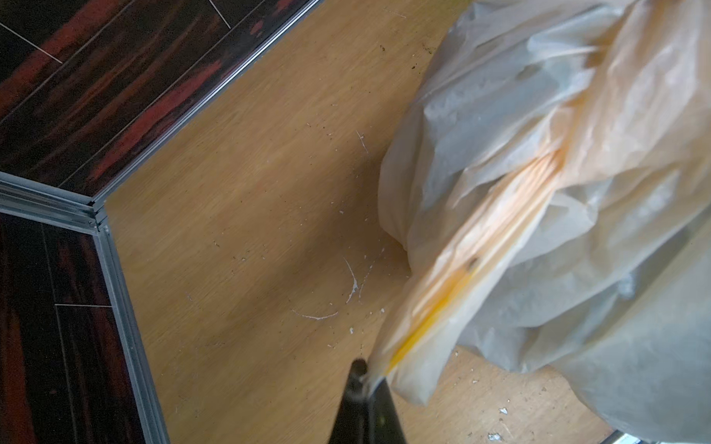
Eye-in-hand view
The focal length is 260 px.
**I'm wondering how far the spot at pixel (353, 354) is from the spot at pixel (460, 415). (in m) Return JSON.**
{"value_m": 0.13}

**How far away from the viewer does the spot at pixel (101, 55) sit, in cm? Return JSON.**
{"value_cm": 40}

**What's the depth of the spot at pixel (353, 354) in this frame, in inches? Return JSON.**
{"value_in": 12}

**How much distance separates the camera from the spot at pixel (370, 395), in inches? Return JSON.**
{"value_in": 3}

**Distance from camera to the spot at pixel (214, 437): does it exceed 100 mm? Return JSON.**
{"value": true}

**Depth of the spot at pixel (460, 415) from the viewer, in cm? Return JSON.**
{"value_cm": 27}

